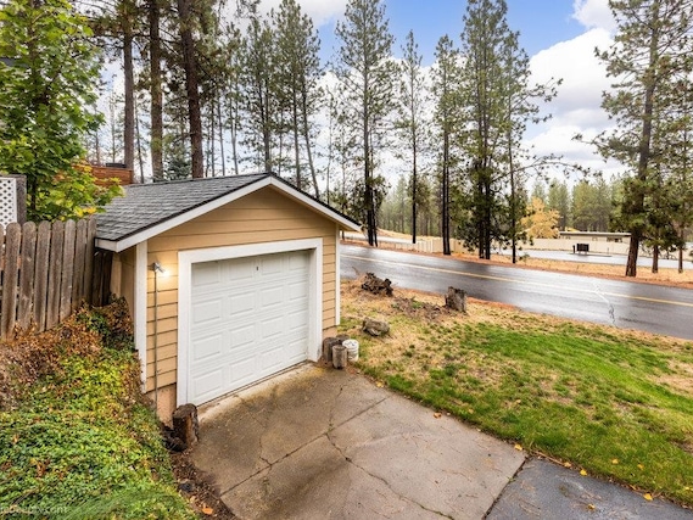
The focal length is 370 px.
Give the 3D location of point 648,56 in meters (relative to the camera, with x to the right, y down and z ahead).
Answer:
(12.64, -8.50, 15.24)

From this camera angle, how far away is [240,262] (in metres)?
5.70

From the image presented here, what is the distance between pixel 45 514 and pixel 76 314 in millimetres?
2651

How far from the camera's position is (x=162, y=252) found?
469 centimetres

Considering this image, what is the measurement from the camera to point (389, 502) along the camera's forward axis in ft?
11.9

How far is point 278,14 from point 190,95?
14.7 metres

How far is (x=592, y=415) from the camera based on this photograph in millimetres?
5042

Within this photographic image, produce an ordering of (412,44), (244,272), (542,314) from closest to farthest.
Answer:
(244,272)
(542,314)
(412,44)

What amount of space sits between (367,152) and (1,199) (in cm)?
2213

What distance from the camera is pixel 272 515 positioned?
11.5ft

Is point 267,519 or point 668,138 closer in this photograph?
point 267,519

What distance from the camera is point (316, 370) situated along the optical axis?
6.59m

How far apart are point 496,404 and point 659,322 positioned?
7636mm

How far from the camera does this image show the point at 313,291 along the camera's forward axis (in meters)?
6.78

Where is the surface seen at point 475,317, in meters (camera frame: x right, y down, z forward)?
(3.44, 1.52, 9.78)

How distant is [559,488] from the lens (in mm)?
3804

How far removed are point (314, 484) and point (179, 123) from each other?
17.4 m

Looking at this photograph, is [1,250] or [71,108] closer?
[1,250]

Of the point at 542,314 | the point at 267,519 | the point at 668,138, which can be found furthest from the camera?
the point at 668,138

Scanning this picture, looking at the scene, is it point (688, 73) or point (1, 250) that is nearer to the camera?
point (1, 250)

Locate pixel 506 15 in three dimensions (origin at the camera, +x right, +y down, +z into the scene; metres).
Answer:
(8.73, -13.36, 20.08)

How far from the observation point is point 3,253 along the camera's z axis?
12.3ft

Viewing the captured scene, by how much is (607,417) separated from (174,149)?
55.0ft
